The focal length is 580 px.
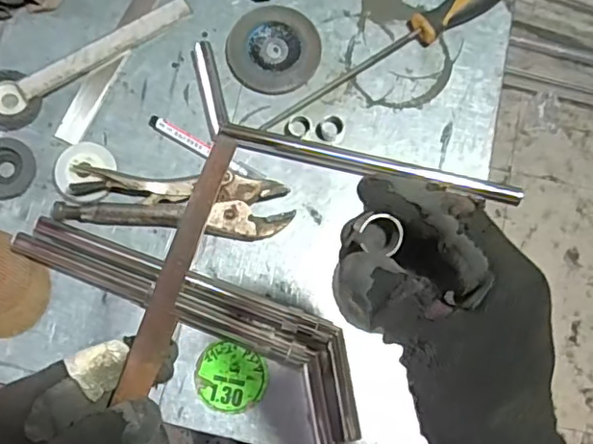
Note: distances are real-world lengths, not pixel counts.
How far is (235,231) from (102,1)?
29.1 cm

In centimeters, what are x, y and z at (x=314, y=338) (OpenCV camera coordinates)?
(1.6, 10.6, 52.1)

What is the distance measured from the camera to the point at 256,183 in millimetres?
558

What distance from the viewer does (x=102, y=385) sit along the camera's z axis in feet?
1.025

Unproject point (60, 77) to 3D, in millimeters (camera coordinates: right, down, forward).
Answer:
(-241, -147, 576)

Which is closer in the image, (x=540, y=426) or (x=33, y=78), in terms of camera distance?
(x=540, y=426)

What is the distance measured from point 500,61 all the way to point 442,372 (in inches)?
17.66

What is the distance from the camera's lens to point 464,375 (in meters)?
0.267

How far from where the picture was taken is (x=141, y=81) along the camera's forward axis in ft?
1.950

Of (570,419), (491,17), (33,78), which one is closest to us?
(33,78)

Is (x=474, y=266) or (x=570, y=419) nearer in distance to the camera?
(x=474, y=266)

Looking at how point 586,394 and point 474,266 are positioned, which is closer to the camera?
point 474,266

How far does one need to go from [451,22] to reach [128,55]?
13.26 inches

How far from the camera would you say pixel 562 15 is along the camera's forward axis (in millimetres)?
1698

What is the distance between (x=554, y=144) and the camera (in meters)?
1.603

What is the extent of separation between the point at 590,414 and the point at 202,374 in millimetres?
1258

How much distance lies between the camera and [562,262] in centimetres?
151.1

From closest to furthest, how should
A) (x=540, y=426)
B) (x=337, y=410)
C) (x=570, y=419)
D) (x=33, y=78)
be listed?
(x=540, y=426), (x=337, y=410), (x=33, y=78), (x=570, y=419)

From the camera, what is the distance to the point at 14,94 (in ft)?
1.878

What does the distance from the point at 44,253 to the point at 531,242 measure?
1296 millimetres

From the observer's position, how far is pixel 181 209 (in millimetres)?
552

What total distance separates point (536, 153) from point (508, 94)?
184 mm

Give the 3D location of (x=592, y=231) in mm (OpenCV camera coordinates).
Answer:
(767, 26, 1551)
